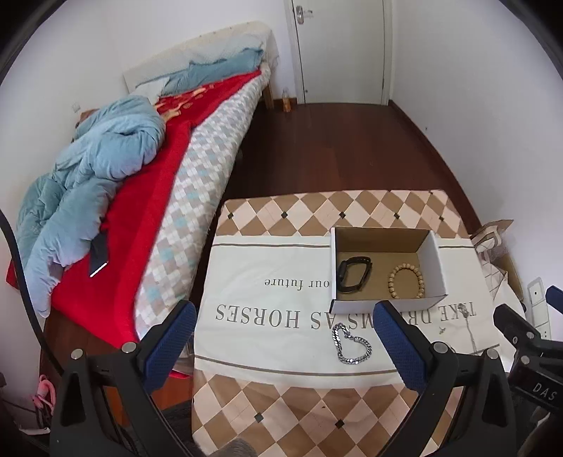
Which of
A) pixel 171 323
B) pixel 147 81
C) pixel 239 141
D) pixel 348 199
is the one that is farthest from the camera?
pixel 147 81

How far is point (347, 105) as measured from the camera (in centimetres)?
174.9

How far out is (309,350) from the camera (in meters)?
0.296

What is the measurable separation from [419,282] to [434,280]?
43 mm

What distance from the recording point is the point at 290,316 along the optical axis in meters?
0.332

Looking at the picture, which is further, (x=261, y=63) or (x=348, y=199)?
(x=261, y=63)

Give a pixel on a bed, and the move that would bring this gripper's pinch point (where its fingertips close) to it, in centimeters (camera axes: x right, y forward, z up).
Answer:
[123,182], offset (-54.6, 44.0, 22.4)

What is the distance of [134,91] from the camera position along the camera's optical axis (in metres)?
1.399

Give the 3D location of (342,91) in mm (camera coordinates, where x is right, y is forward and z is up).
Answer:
(579, 1707, 1437)

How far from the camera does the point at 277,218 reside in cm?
45.1

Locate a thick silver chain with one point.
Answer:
(348, 344)

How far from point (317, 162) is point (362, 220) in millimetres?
935

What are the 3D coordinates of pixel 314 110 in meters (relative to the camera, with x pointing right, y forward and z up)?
(0.285, 1.726, 1.182)

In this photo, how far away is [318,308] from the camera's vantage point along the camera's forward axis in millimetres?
334

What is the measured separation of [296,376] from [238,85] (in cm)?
136.3

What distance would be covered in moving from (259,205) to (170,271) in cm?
24.1

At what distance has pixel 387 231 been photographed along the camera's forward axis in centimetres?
32.7

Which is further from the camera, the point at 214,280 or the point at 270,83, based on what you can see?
the point at 270,83

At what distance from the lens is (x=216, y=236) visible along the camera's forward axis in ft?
1.464
